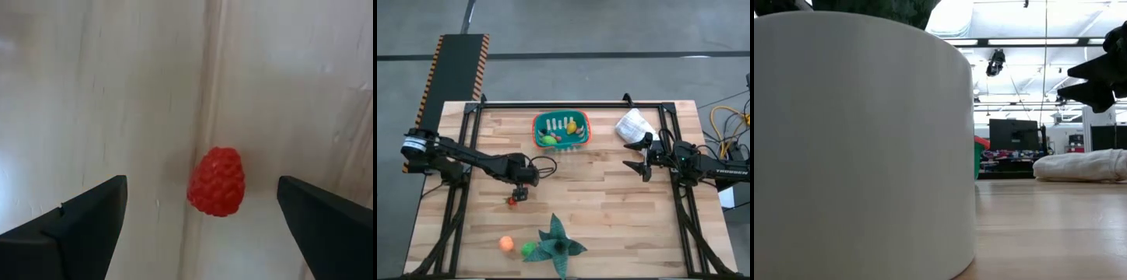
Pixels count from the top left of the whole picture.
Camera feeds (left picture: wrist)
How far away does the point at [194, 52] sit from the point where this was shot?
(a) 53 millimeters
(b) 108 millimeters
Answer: b
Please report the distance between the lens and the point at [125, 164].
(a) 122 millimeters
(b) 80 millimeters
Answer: a
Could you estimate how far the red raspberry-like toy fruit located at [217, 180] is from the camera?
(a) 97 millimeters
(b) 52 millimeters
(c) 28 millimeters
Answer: a
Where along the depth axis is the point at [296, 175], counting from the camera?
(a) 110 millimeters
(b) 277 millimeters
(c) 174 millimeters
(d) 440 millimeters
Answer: a
